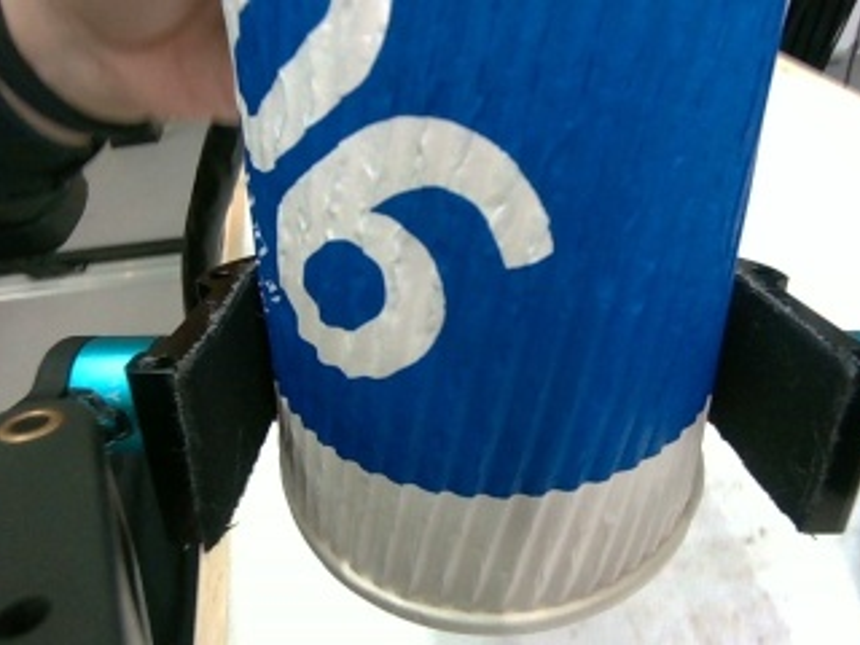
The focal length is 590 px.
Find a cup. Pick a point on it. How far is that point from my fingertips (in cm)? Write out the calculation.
Where the fingertips would meet: pixel (483, 366), depth ≈ 11.2 cm
Cup: pixel (498, 143), depth ≈ 6.0 cm
Ahead = object depth - fingertip depth = 6.0 - 11.2 = -5.2 cm
Right of the fingertips ≈ -0.3 cm
Down from the fingertips ≈ -2.7 cm
Total distance = √(ahead² + right² + down²) = √((-5.2)² + (-0.3)² + (-2.7)²) = 5.9 cm
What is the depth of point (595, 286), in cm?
6.6
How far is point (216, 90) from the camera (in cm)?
19.1
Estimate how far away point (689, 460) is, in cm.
9.0
